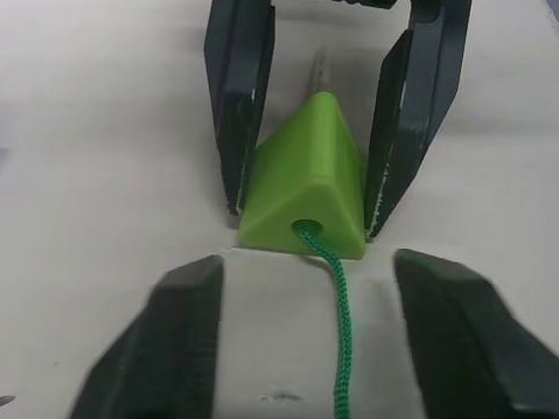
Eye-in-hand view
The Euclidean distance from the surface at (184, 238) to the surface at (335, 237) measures 3.7 cm.
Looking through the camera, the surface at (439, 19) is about 10.9 cm away.
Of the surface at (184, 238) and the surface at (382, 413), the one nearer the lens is the surface at (382, 413).
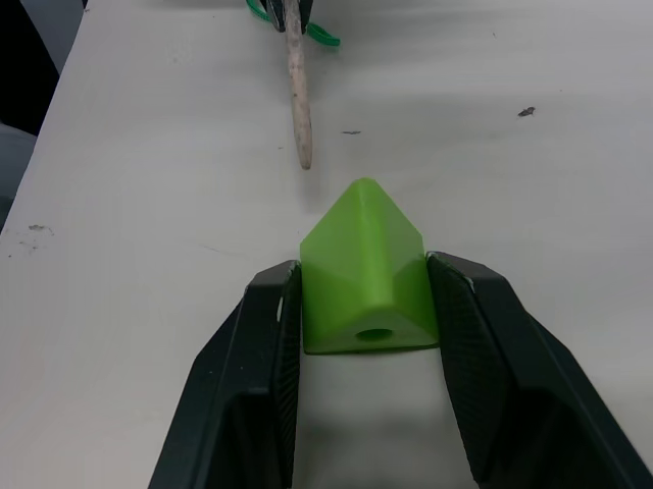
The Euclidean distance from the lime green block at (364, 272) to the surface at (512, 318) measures 2.7 cm.
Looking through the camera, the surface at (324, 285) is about 8.8 cm away.
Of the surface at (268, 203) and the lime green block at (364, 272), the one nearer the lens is the lime green block at (364, 272).
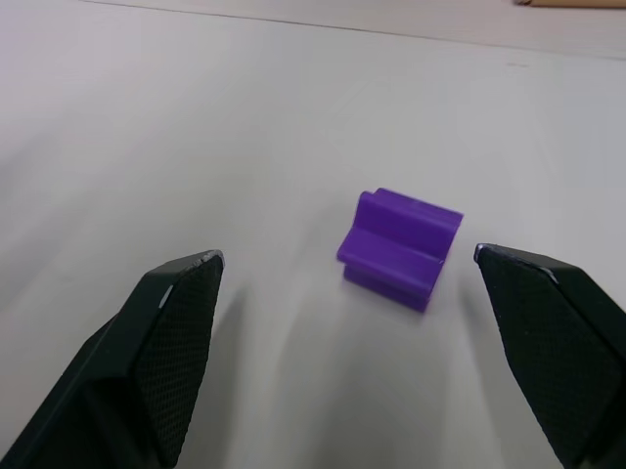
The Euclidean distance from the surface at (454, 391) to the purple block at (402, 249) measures 4.1 cm.
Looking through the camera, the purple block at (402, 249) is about 11.5 cm away.
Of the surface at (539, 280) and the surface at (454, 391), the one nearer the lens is the surface at (539, 280).
